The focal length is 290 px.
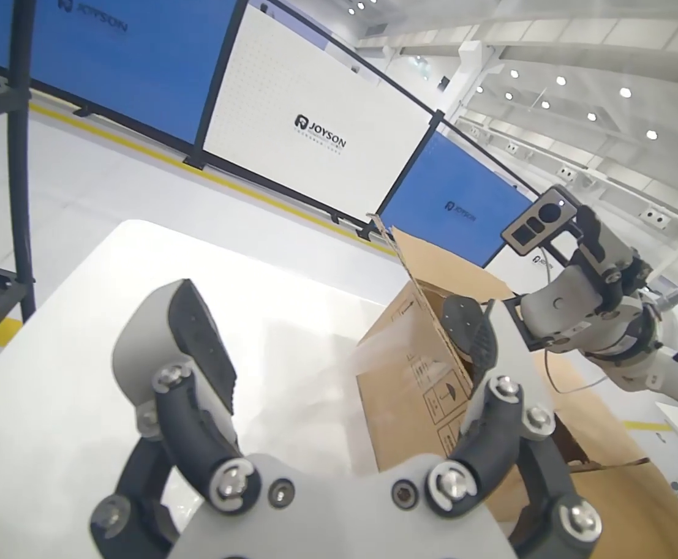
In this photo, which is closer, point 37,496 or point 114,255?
point 37,496

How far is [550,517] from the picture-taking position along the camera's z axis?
2.11 inches

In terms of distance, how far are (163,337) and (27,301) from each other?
28.71 inches

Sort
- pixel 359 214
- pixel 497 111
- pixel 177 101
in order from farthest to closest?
pixel 497 111, pixel 359 214, pixel 177 101

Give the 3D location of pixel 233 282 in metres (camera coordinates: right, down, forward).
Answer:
(-0.162, 0.005, 0.452)

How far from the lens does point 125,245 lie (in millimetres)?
398

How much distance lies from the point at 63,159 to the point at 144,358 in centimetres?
208.7

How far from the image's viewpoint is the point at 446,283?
1.372ft

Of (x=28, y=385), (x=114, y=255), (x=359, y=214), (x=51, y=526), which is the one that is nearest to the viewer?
(x=51, y=526)

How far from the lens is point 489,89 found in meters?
6.79

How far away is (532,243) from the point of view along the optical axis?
269 millimetres

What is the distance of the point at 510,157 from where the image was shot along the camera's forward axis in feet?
22.10

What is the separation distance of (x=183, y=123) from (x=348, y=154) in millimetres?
1207

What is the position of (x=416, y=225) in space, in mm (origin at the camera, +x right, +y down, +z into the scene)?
(771, -533, 2900)

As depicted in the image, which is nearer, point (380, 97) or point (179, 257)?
point (179, 257)

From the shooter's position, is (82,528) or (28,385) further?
(28,385)

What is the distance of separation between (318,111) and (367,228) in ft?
3.64

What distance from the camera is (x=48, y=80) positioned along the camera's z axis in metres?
1.70

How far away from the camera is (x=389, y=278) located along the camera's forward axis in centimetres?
242.3

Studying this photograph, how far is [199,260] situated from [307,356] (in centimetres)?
22.3

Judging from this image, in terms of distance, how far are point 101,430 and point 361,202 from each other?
2602 millimetres

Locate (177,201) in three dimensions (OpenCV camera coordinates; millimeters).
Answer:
(-951, -461, 1726)

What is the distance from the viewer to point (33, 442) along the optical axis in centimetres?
20.5
